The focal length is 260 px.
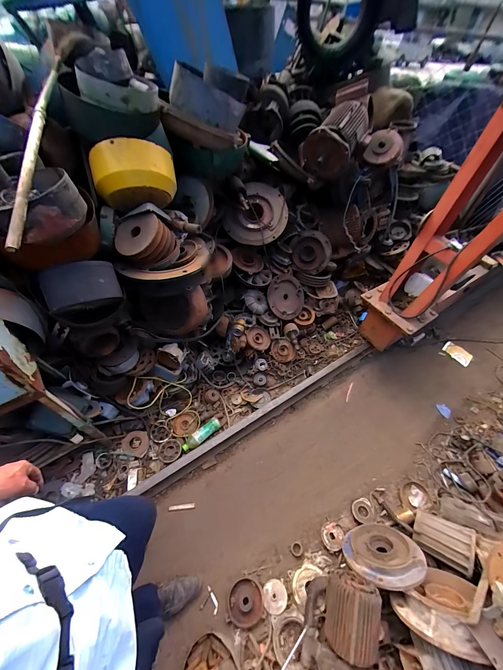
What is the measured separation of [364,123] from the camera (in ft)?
4.481

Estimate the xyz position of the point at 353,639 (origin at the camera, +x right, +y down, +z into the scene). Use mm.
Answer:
(308, 926, 792)

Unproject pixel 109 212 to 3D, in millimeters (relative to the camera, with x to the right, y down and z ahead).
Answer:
(-563, -487, 1038)

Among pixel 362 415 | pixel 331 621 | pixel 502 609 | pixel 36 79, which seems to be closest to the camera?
pixel 502 609

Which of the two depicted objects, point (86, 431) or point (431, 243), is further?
point (431, 243)

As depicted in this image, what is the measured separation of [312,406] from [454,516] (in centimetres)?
75.0

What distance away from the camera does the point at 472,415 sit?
1551 millimetres

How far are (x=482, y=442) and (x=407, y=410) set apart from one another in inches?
14.72

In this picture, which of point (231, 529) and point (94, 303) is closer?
point (94, 303)

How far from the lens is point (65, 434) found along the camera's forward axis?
1049 millimetres

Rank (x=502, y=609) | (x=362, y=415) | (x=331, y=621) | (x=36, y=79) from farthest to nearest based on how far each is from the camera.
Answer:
(x=362, y=415), (x=36, y=79), (x=331, y=621), (x=502, y=609)

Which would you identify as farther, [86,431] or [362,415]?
[362,415]

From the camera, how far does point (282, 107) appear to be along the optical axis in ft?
4.704

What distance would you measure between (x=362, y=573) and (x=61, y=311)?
1441 mm

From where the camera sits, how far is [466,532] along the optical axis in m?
1.009

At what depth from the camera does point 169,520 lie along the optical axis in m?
1.115

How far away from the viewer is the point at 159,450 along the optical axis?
126.6 cm

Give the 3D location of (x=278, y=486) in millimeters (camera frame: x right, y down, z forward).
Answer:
(131, 738, 1272)

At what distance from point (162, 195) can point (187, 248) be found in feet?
0.726

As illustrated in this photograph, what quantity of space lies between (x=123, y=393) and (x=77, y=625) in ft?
3.457

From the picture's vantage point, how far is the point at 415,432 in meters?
1.480

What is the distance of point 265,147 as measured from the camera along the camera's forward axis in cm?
135.0

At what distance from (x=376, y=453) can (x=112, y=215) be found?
5.562 feet
